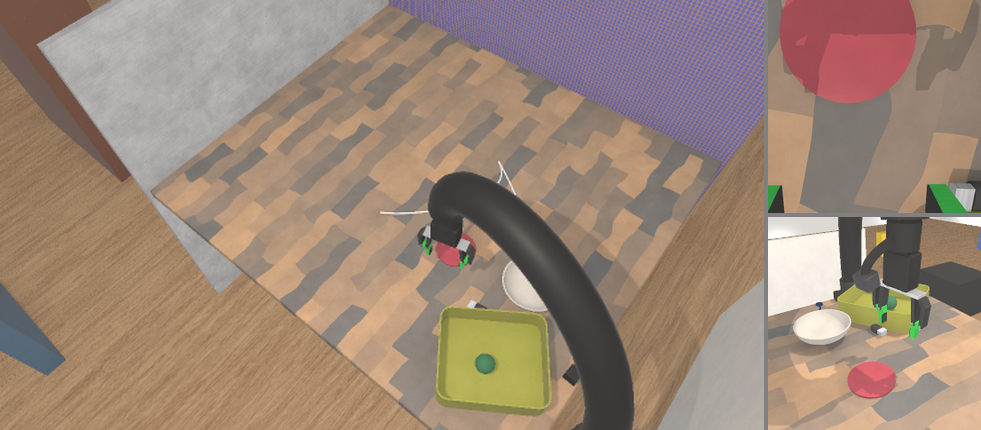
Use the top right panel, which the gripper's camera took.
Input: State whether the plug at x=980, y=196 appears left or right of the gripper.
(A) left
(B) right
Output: (B)
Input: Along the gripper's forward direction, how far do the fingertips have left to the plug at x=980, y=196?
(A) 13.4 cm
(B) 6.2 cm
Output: (B)
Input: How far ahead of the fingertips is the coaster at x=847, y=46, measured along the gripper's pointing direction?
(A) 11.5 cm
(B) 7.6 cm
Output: (B)
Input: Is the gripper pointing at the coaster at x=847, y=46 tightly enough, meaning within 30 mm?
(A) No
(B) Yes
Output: (A)
